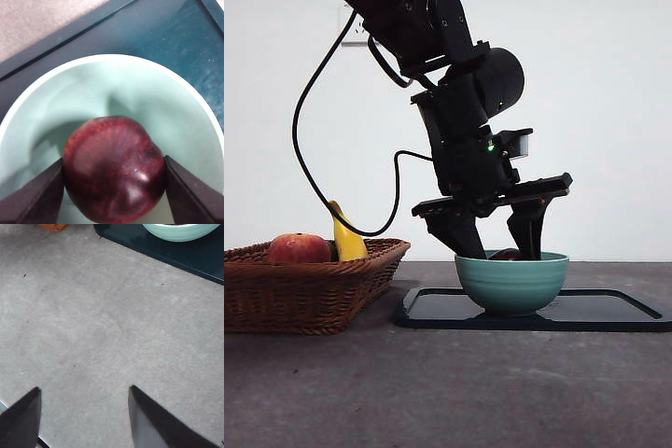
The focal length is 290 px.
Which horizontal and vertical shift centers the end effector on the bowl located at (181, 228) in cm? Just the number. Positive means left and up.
-10.2, 5.8

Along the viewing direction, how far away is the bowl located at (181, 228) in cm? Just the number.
30.4

